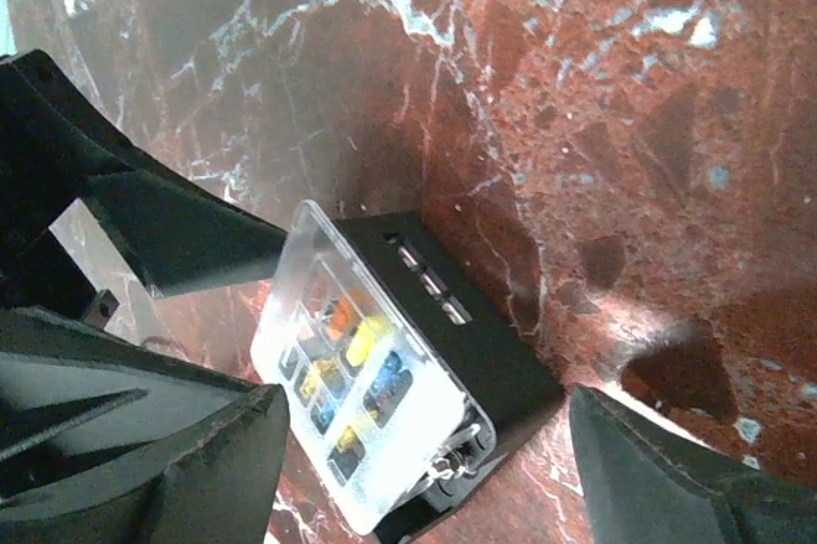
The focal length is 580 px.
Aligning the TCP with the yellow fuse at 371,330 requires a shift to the left.
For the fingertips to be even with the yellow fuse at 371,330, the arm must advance 1 inch.
